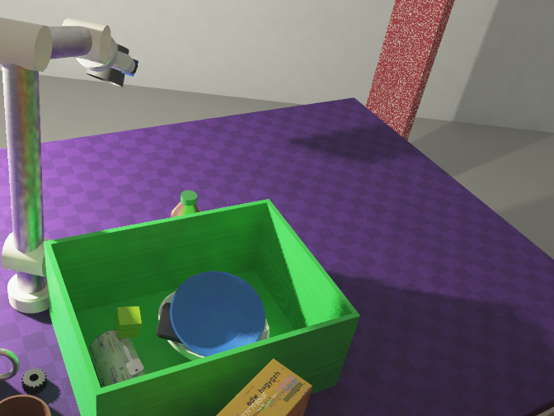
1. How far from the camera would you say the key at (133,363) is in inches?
36.2
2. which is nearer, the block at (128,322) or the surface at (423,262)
block at (128,322)
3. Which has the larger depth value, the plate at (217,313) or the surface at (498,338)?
surface at (498,338)
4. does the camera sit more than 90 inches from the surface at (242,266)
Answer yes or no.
No
